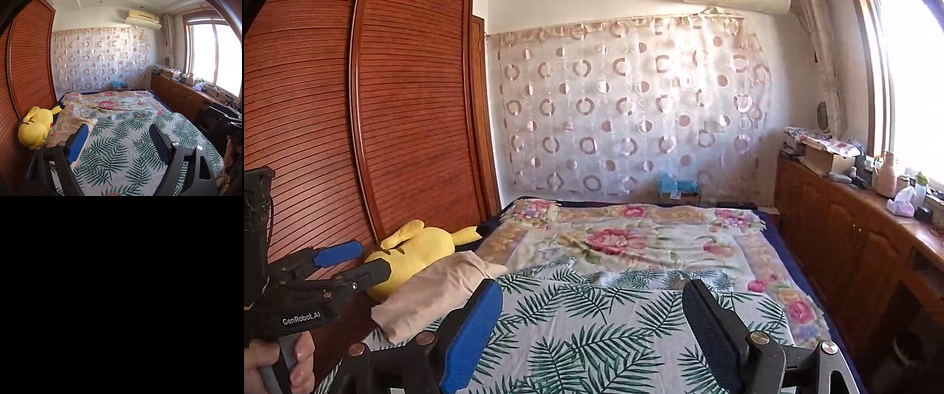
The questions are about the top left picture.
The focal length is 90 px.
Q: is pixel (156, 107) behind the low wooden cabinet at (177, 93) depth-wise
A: No
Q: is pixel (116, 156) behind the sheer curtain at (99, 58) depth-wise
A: No
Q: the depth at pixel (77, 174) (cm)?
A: About 18.9 cm
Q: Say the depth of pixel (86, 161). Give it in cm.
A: About 24.2 cm
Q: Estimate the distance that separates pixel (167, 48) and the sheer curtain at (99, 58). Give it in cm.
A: About 165.0 cm
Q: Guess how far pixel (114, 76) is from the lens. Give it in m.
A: About 2.049 m
